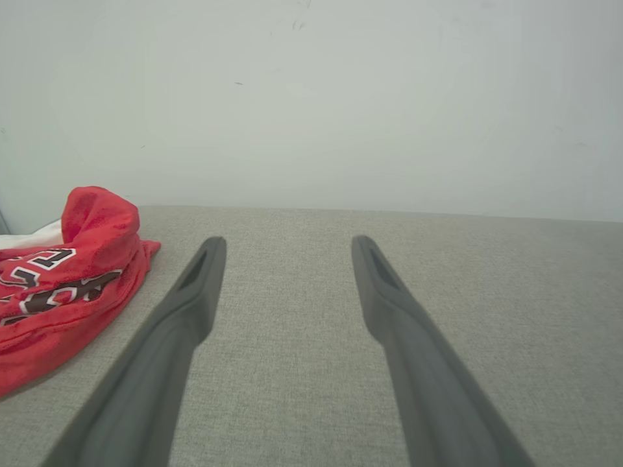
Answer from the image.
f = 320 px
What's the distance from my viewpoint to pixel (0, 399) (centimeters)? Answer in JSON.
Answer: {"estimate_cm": 20.6}
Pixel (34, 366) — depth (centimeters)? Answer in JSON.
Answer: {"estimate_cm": 20.7}
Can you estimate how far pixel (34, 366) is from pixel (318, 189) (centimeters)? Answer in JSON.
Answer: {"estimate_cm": 53.3}
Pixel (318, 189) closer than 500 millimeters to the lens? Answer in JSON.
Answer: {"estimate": false}
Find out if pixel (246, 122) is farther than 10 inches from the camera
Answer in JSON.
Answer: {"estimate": true}
